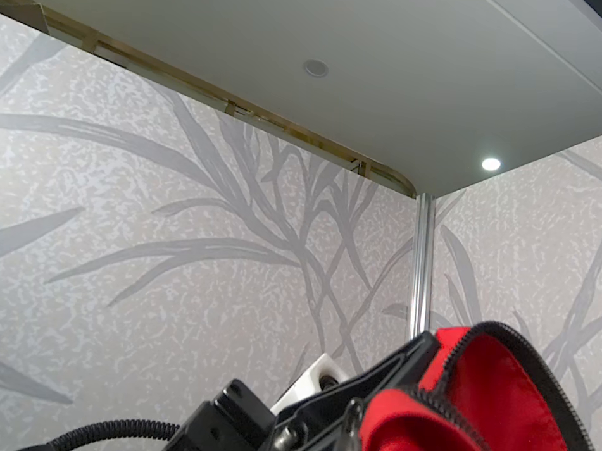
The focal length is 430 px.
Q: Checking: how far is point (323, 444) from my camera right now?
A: The camera is 5.5 in from point (323, 444).
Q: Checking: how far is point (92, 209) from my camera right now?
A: The camera is 26.6 in from point (92, 209).
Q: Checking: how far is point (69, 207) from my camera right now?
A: The camera is 26.1 in from point (69, 207).
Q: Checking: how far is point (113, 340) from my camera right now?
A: The camera is 25.7 in from point (113, 340).
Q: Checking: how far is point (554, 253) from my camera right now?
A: The camera is 25.7 in from point (554, 253).
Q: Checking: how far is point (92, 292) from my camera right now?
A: The camera is 25.8 in from point (92, 292).
